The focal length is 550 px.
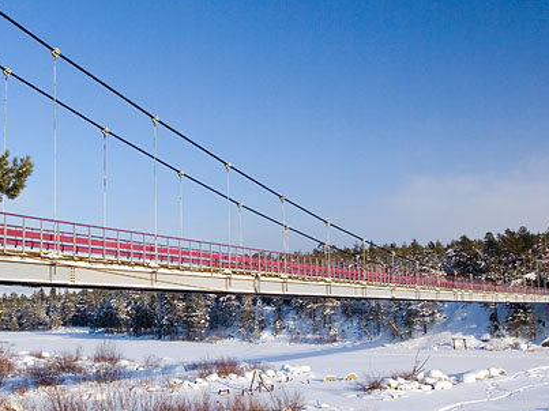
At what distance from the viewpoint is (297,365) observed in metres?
43.2

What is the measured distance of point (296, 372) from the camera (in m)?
36.6

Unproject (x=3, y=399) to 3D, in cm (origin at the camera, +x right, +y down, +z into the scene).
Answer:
(-1251, 897, 2378)

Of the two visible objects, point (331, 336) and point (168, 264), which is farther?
point (331, 336)

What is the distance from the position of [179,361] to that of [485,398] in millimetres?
30261

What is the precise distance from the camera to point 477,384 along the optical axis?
30358 mm

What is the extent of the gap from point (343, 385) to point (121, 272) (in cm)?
1472

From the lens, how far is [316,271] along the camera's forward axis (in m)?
38.9

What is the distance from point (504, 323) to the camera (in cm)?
7385

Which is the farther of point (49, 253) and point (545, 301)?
point (545, 301)

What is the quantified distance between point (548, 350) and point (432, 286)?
12.4m

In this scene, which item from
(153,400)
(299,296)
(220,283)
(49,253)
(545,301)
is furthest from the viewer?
(545,301)

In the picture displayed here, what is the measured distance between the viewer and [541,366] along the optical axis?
39.6 meters

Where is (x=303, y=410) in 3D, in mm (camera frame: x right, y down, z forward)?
(1109, 8219, 21939)

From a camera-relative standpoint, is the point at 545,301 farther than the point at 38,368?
Yes

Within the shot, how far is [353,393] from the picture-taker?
26979mm

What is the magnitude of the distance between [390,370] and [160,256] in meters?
22.2

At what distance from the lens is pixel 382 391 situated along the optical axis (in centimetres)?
2700

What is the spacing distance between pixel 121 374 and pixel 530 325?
53579mm

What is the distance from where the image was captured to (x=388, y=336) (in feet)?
251

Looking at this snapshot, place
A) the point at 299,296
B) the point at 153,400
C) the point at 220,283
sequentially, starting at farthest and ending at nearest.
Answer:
the point at 299,296
the point at 220,283
the point at 153,400

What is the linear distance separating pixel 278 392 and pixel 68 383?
14123mm

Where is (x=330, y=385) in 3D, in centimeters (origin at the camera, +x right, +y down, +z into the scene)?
(297, 982, 2999)
